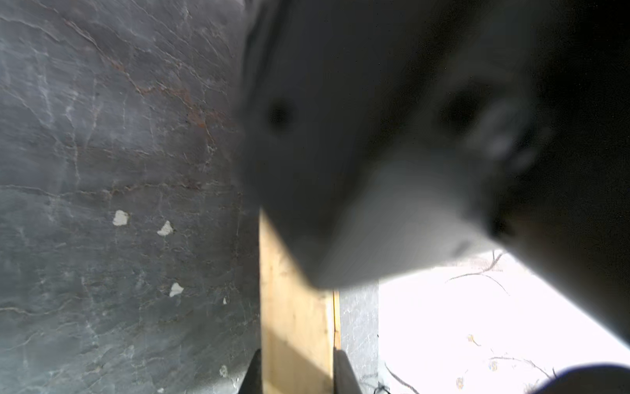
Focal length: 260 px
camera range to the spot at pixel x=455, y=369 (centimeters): 65
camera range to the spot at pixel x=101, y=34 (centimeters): 15
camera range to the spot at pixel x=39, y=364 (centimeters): 11
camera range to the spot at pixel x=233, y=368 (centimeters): 22
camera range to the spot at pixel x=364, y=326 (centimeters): 56
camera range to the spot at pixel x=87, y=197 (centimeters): 14
